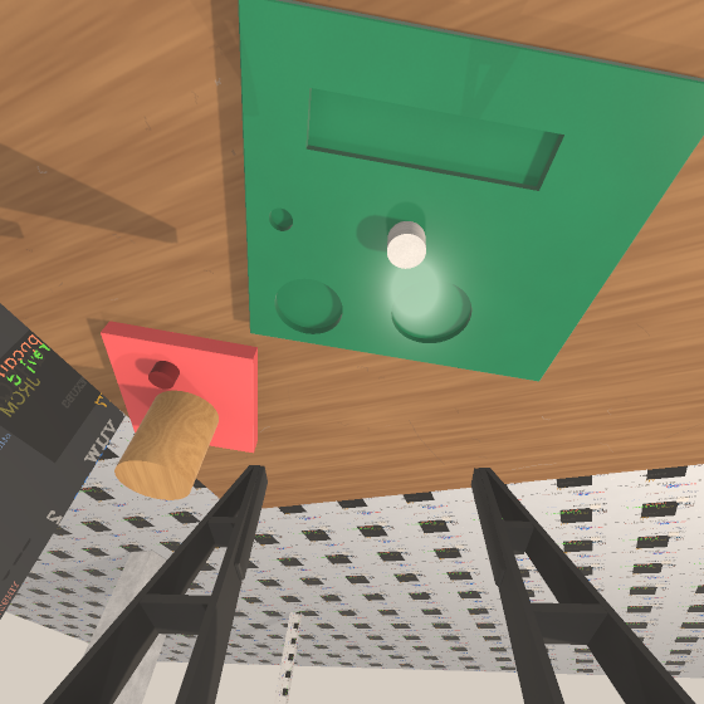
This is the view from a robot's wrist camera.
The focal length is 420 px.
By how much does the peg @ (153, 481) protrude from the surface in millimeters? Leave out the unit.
52
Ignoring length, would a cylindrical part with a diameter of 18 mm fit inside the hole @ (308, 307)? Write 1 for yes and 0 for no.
1
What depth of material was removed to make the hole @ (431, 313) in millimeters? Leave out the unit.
4
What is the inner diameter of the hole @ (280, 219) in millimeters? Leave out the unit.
11
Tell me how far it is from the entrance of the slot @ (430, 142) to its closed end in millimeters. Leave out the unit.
5
